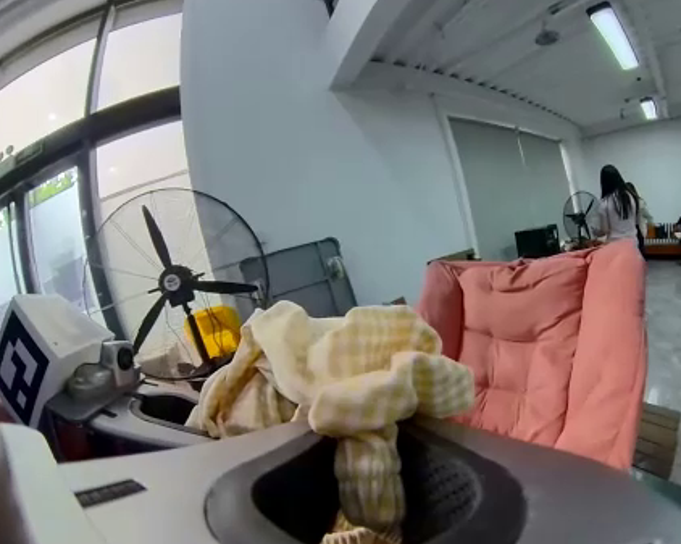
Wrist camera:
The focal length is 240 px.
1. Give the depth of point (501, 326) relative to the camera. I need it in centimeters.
61.5 cm
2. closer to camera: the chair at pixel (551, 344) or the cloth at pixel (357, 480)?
the cloth
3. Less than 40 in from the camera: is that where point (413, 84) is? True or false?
false
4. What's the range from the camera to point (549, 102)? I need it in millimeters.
2615 mm
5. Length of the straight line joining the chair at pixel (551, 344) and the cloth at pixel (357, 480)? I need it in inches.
27.0 in
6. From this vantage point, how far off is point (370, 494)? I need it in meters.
0.071 m
